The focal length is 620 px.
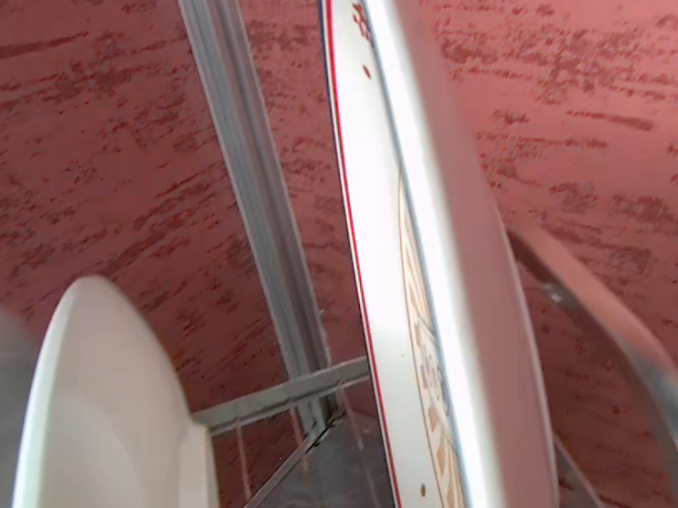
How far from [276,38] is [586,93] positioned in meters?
0.29

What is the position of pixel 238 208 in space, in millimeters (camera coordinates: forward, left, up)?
(678, 88, 44)

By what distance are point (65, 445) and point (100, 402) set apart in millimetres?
17

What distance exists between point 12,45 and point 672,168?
1.505 ft

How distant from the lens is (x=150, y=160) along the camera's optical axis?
601 mm

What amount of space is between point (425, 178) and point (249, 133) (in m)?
0.58

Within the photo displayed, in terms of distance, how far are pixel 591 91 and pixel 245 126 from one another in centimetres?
34.0

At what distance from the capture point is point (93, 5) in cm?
54.1

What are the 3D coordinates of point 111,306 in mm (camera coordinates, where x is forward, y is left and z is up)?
(185, 53, -12)

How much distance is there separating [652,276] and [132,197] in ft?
1.42

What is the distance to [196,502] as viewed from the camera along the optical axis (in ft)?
0.57

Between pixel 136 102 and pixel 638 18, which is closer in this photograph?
pixel 638 18

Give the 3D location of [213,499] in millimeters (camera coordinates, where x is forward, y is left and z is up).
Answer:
(182, 29, -59)

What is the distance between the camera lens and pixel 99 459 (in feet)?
0.48

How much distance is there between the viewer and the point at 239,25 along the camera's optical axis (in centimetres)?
59.6

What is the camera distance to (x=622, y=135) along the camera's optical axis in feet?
1.30

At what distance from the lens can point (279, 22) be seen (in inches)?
22.31

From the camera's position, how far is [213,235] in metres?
0.66

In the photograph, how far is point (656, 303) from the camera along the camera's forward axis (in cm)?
44.3
